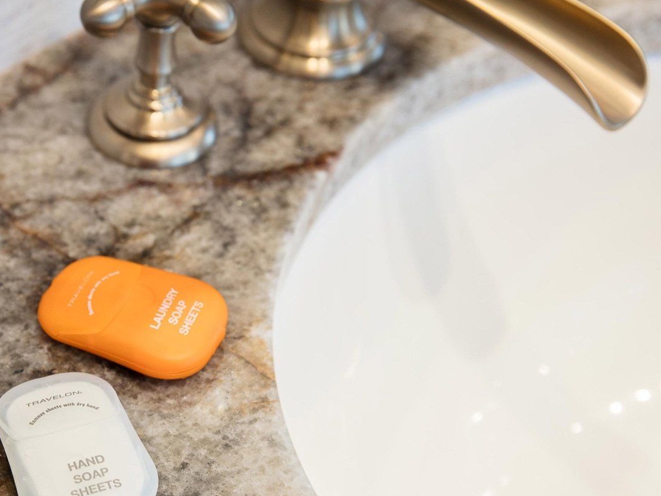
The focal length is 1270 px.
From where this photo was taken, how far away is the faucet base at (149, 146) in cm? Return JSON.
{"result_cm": 55.1}

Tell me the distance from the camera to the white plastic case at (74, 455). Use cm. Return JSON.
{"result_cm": 43.1}

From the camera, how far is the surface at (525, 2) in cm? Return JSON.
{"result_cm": 51.4}

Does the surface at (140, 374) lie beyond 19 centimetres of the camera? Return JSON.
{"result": true}

